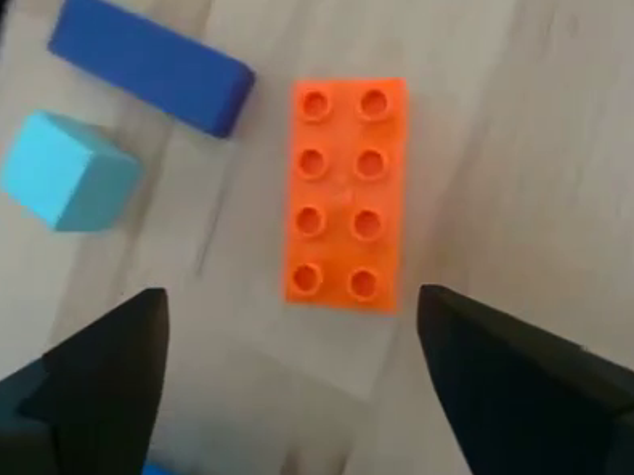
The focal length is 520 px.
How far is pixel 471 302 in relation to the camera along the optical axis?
10.1 cm

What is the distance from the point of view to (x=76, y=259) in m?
0.187

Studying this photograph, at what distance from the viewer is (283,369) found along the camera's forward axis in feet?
0.553

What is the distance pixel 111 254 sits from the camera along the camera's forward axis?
0.183 meters

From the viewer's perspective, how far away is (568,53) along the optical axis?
0.148m

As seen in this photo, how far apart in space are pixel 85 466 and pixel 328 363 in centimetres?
10.8

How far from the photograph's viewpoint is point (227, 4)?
0.171m

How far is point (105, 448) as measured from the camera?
6.9 cm

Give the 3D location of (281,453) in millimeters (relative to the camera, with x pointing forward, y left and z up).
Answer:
(168, 12, -69)

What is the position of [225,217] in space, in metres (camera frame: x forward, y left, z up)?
(0.173, 0.031, 0.007)

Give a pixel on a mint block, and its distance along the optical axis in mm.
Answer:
(69, 172), 154 mm

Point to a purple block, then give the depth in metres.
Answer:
(153, 60), 0.162 metres

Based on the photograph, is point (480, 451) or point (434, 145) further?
point (434, 145)

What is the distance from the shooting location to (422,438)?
15.9cm

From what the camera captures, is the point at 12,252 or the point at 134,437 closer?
the point at 134,437

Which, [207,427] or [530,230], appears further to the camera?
[207,427]

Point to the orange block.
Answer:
(349,191)

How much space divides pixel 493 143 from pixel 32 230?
0.168m

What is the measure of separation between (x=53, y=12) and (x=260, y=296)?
13.8 cm

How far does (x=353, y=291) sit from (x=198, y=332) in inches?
2.63
